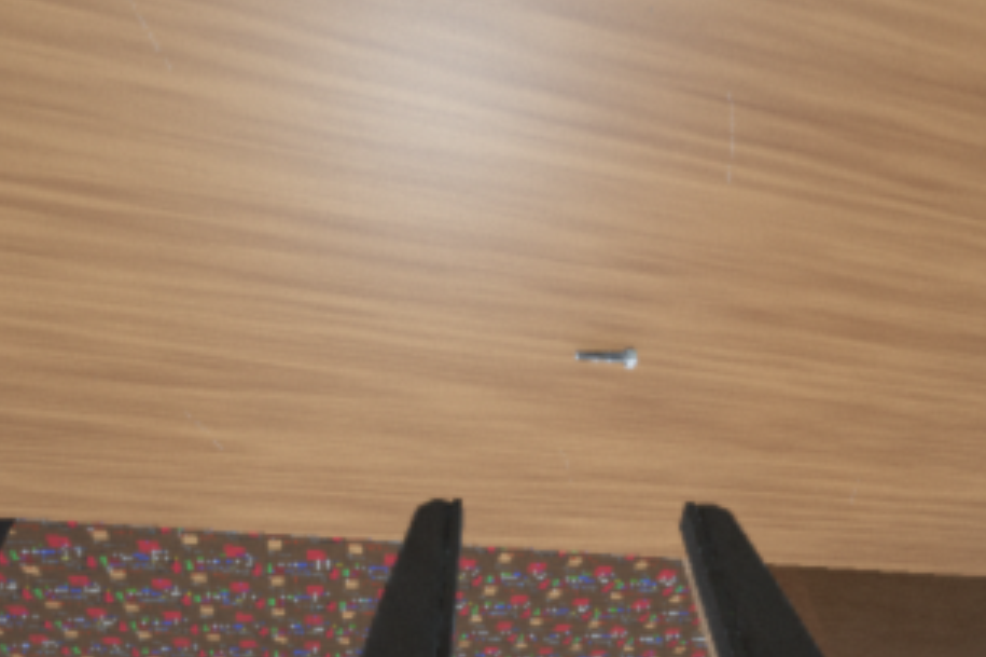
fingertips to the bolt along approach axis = 139mm
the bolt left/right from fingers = 30mm right
